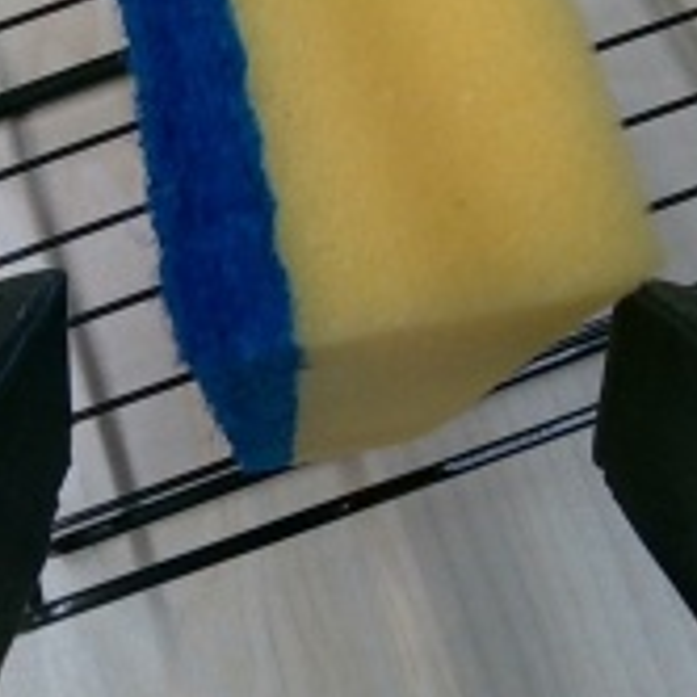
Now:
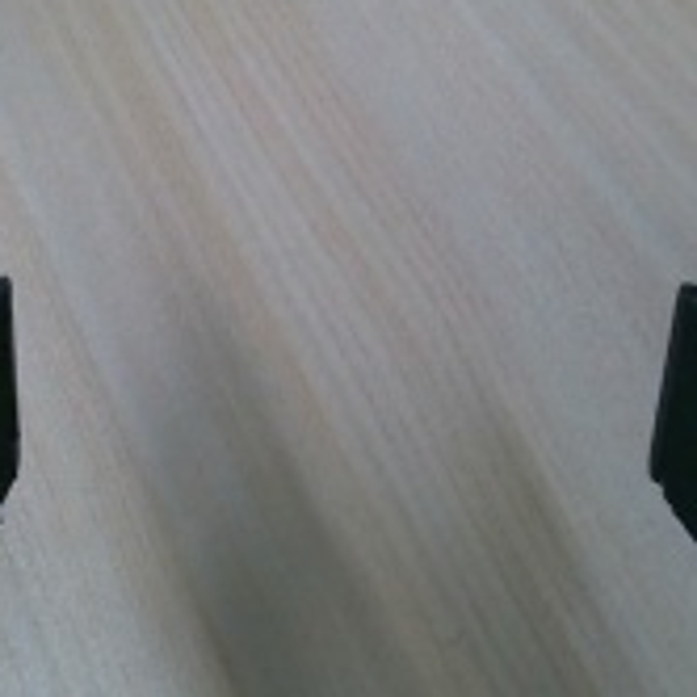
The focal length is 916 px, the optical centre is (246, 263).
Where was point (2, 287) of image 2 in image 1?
on the gripper
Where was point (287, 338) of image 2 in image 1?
out of view
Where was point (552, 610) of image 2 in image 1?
out of view
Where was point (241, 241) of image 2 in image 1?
out of view
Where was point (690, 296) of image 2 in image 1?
on the gripper
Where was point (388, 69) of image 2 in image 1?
out of view
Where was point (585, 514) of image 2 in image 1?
out of view
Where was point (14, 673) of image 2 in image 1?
out of view
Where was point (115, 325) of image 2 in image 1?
out of view
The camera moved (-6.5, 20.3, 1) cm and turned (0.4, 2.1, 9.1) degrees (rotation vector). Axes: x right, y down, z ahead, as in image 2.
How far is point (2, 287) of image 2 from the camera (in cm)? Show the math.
Same point in image 1: it moves with the camera, so can't triangulate
Depth ≈ 9.4 cm
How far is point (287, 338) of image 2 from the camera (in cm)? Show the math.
Same point in image 1: out of view, so can't triangulate
Depth ≈ 14.2 cm
